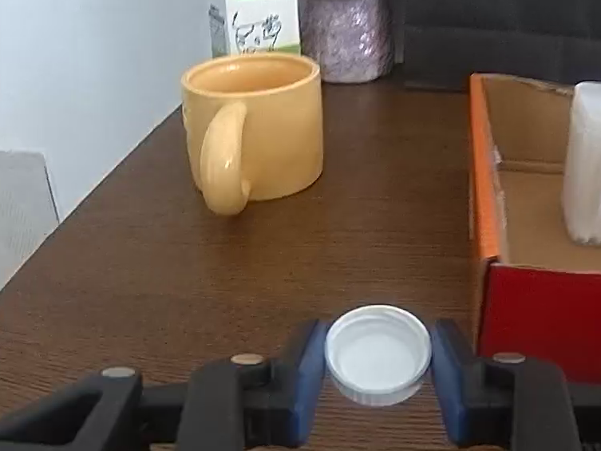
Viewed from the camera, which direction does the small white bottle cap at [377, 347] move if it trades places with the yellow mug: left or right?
Left
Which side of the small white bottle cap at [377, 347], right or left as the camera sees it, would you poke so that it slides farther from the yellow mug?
Left
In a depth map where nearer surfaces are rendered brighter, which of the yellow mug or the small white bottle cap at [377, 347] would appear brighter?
The small white bottle cap
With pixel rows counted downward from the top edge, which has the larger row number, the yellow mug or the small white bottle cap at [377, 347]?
The small white bottle cap
